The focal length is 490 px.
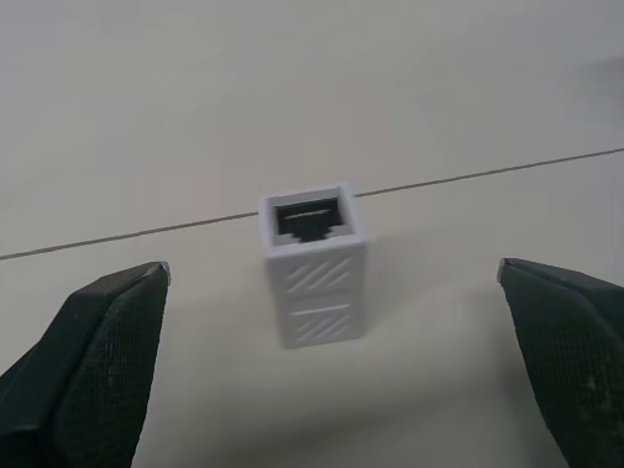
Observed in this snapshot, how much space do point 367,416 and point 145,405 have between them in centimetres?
4.7

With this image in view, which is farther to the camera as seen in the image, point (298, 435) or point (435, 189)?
point (435, 189)

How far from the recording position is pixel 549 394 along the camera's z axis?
8.0cm

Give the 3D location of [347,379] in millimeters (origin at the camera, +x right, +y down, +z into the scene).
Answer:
(8, 33, 111)

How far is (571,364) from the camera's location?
0.075 meters

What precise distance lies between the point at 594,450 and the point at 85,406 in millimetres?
70

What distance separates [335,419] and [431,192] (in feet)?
0.255

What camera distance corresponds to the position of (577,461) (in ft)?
0.238

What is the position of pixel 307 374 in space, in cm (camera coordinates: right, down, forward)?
(-0.1, 3.3, 11.2)

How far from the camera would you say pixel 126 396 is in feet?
0.241

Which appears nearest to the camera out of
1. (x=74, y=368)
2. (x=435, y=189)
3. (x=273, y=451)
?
(x=74, y=368)

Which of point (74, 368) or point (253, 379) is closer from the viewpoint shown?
point (74, 368)

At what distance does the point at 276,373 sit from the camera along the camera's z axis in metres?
0.113

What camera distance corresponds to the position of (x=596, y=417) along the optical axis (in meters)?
0.069

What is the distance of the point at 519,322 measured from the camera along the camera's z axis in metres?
0.092

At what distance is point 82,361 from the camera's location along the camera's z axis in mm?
61

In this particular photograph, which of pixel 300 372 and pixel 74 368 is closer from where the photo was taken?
pixel 74 368

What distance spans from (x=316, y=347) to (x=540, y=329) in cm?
5.2

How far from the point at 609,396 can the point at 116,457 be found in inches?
2.74

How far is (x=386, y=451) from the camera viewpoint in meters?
0.097

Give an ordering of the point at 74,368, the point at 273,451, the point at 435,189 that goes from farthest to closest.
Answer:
the point at 435,189 → the point at 273,451 → the point at 74,368

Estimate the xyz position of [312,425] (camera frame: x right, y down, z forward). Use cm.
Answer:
(0.0, 4.1, 10.4)
